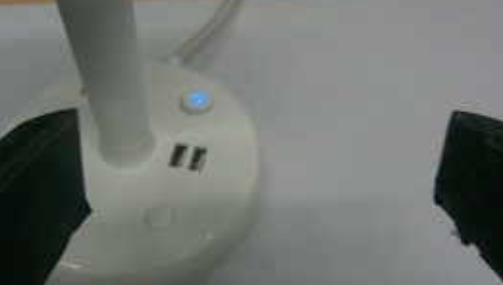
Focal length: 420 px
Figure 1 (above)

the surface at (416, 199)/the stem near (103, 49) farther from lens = the surface at (416, 199)
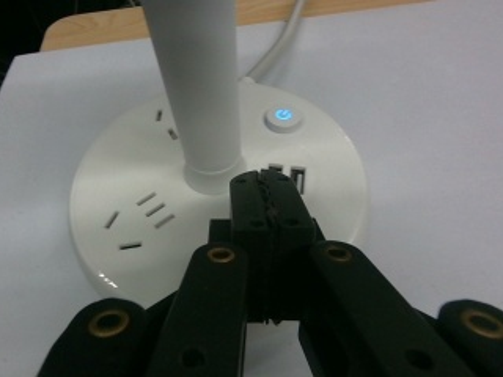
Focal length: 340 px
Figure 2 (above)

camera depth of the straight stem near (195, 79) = 9.1cm
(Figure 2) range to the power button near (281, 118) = 14.7cm
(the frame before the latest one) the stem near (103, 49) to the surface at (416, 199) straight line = 16.4cm
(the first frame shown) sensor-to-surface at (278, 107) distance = 24.4cm
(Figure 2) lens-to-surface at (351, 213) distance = 12.3cm
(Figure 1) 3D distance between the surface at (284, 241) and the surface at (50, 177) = 13.1cm
